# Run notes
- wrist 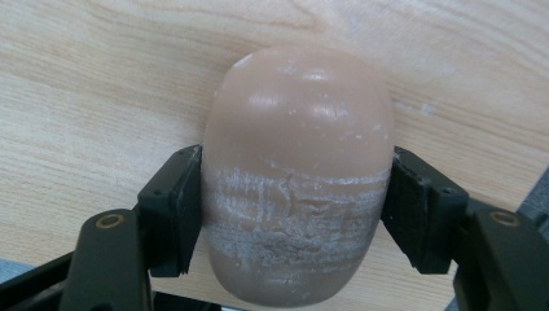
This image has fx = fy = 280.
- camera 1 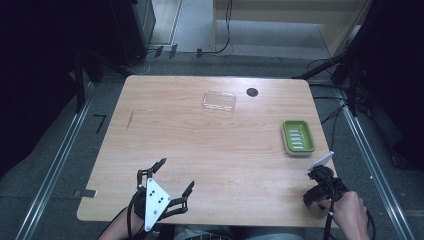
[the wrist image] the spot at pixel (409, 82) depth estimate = 9 centimeters.
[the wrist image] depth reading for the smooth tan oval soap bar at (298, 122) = 7 centimeters.
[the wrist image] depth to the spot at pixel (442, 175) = 8 centimeters.
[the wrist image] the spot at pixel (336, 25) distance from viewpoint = 9 centimeters.
